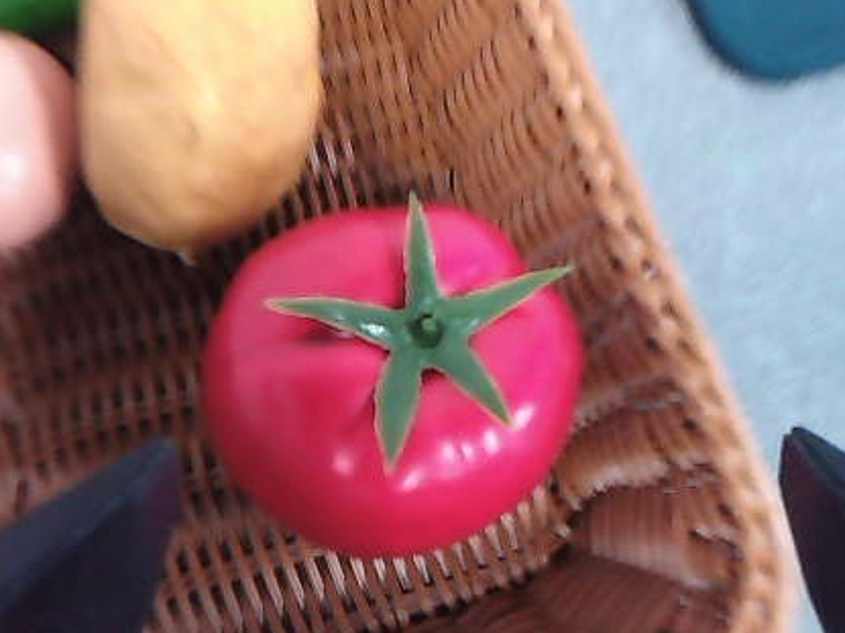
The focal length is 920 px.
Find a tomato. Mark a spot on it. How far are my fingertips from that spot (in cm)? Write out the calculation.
Where the fingertips would meet: pixel (491, 459), depth ≈ 12.3 cm
Tomato: pixel (393, 377), depth ≈ 18.2 cm
Ahead = object depth − fingertip depth = 18.2 − 12.3 = 5.9 cm
Right of the fingertips ≈ -1.9 cm
Down from the fingertips ≈ -0.2 cm
Straight-line distance = √(ahead² + right² + down²) = √(5.9² + (-1.9)² + (-0.2)²) = 6.2 cm
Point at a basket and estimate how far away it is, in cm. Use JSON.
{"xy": [624, 597], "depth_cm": 21.5}
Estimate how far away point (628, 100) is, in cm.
30.3
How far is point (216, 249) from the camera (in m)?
0.261
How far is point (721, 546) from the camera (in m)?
0.199
